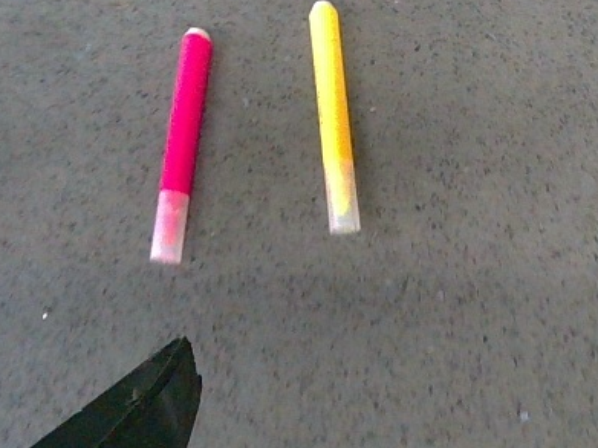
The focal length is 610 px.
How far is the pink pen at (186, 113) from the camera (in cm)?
34.0
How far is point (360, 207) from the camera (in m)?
0.312
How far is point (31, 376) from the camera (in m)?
0.305
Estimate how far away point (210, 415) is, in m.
0.290
